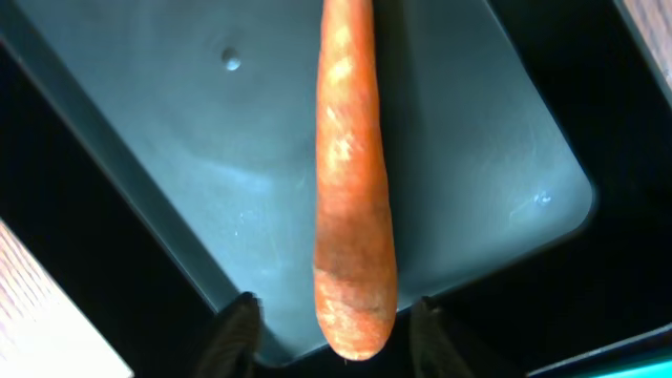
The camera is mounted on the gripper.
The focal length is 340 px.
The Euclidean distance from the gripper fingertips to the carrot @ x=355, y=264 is 1.9cm.
